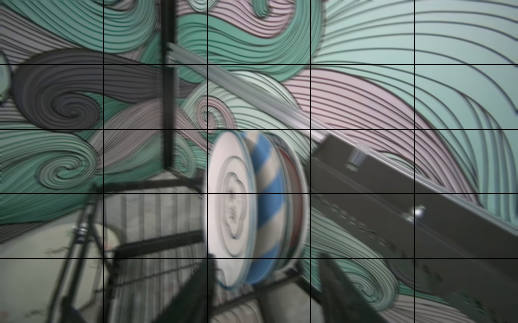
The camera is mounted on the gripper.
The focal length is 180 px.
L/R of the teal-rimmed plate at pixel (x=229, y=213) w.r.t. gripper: Left
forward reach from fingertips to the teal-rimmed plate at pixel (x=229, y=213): 0.150 meters
